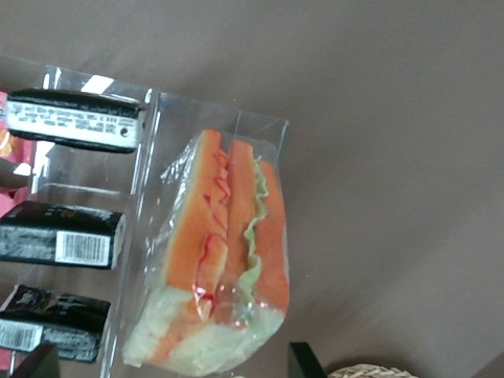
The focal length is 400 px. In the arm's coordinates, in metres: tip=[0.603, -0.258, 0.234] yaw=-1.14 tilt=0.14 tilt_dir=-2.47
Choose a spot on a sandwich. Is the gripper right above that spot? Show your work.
Sandwich: at (214, 305)
Spot straight below the gripper: (177, 347)
Error right in the picture ~ 0.014 m
Error up in the picture ~ 0.022 m
Picture right, in the arm's axes = (cos(yaw), sin(yaw)) = (cos(-1.14), sin(-1.14)) = (0.418, -0.909)
Picture up, in the arm's axes = (-sin(yaw), cos(yaw)) = (0.909, 0.418)
Move = error right * picture right + error up * picture up = 0.014 * (0.418, -0.909) + 0.022 * (0.909, 0.418) = (0.026, -0.004) m
Goal = tip + move = (0.603, -0.258) + (0.026, -0.004) = (0.629, -0.262) m
Length of the move = sqrt(0.026**2 + (-0.004)**2) = 0.026 m
Lined up (within 0.02 m)? 0.026 >= 0.02, so no
